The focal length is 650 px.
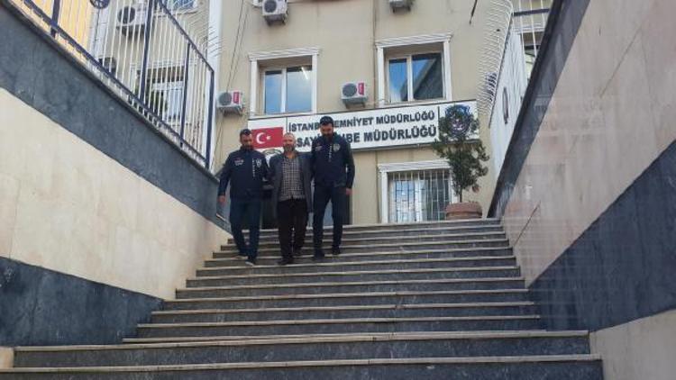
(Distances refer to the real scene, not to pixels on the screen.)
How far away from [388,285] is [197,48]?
4255mm

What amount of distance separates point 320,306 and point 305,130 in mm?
8040

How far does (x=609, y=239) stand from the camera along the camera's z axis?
3.48 meters

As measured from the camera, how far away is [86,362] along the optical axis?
15.3 feet

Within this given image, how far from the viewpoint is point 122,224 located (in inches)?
243

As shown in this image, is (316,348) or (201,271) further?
(201,271)

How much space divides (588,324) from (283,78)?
38.8 feet

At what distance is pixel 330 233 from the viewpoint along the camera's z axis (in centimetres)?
884

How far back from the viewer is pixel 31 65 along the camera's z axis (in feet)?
16.2

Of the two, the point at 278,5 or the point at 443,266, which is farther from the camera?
the point at 278,5

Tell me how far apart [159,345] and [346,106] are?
9951 millimetres

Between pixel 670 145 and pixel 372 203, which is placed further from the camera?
pixel 372 203

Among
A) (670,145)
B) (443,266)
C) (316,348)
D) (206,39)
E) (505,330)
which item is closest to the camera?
(670,145)

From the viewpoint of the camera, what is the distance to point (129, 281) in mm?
6242

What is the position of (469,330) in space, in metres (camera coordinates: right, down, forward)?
(1.08, 1.16, 5.36)

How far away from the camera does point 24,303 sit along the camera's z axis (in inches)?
185

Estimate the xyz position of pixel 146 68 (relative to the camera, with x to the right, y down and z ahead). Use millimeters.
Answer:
(-2089, -1322, 7137)

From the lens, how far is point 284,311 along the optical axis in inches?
242

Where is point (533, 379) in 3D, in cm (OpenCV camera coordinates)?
(110, 107, 367)

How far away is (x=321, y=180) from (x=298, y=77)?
742 centimetres

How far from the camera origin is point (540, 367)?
145 inches

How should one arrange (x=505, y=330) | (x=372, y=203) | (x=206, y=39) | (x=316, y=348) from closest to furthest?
1. (x=316, y=348)
2. (x=505, y=330)
3. (x=206, y=39)
4. (x=372, y=203)

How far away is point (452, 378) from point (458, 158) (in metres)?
7.54
